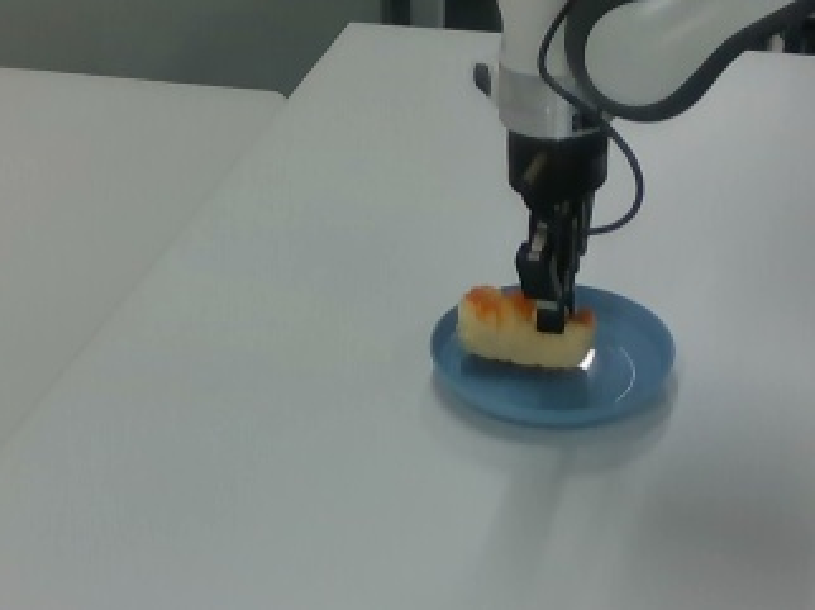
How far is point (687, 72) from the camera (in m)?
0.957
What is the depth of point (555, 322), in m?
1.228
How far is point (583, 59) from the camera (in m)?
0.982
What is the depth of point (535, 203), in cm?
115.9
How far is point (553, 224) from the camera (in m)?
1.159
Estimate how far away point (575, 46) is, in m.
0.988
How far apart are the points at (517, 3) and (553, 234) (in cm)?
18.0
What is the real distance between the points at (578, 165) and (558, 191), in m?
0.024
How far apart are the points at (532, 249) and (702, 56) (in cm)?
23.7
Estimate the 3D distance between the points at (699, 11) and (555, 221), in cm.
24.7
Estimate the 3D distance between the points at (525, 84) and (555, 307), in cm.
19.6
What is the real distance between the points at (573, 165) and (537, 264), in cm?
7.7
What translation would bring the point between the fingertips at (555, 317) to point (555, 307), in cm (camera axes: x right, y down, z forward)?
-0.7, -0.5, -3.6
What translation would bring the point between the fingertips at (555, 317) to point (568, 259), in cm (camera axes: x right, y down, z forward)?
-0.3, -4.0, -6.4
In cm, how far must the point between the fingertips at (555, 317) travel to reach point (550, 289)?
7.5
